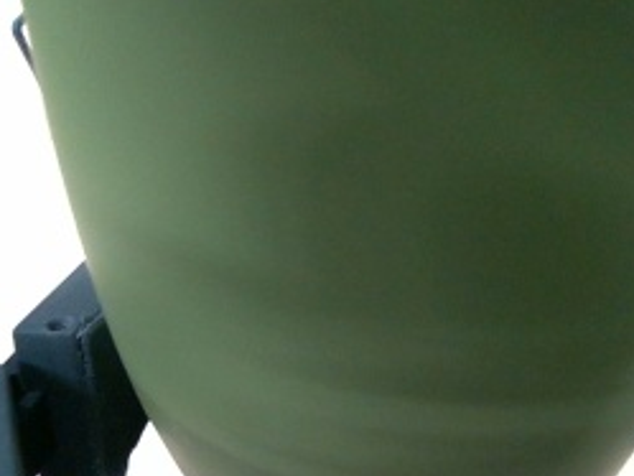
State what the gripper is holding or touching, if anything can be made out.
It isn't clear whether the gripper is holding anything, but a large green object is right in front of the camera.
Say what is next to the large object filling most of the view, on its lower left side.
A dark, angular part with a small hole in it is next to the large object.
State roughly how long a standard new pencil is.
A standard new pencil is about 19 centimetres long.
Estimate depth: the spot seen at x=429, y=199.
about 1.7 in
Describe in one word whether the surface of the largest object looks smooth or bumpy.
Smooth
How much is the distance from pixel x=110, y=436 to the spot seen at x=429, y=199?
about 2.3 in
